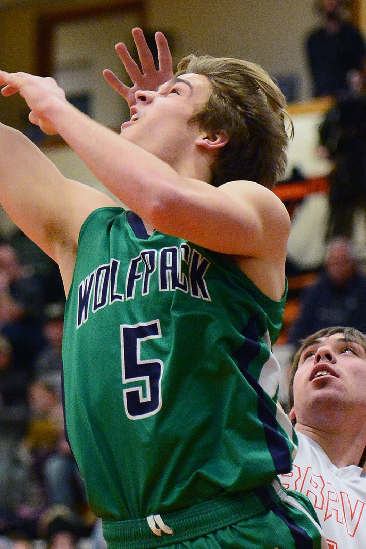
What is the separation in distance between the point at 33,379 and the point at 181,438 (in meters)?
14.7

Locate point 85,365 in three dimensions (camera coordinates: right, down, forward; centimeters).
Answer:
(-19, 18, 461)

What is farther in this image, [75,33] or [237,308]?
[75,33]

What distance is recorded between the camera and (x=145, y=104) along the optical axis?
4989 millimetres

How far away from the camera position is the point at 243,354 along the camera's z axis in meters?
4.52

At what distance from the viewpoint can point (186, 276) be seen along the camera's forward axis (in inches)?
178

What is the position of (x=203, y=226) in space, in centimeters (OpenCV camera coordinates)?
(4, -9, 430)

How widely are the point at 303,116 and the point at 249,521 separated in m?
17.8

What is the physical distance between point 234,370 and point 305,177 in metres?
15.9

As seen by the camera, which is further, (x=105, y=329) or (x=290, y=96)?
(x=290, y=96)

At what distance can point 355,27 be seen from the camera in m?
21.7

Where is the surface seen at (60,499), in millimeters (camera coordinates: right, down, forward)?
(-864, 1590, 16672)

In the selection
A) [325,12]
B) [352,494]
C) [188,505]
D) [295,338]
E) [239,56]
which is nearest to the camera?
[188,505]

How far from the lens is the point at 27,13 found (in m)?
28.5

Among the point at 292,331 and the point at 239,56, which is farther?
the point at 239,56

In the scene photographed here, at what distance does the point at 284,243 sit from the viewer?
465cm

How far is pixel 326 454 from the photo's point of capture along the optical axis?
589 centimetres

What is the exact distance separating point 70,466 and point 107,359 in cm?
1215

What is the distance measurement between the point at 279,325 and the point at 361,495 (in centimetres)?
86

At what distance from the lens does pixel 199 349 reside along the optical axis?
4.45 meters

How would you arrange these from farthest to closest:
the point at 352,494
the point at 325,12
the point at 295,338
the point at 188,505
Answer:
the point at 325,12 > the point at 295,338 > the point at 352,494 > the point at 188,505

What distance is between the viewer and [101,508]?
179 inches

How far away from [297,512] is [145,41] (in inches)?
58.0
